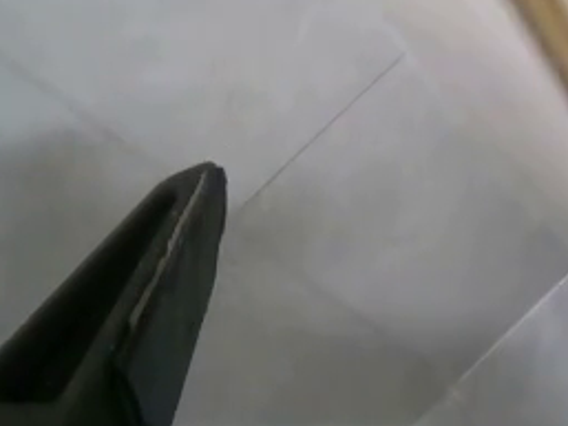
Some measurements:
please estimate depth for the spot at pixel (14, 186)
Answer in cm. 58.7 cm.
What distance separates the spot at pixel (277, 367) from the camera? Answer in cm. 75.7 cm.
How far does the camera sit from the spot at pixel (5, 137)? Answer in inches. 22.3 in.
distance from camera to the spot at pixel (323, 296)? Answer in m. 0.725 m.
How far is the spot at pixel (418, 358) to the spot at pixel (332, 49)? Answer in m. 0.392 m.
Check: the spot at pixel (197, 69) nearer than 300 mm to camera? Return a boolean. False
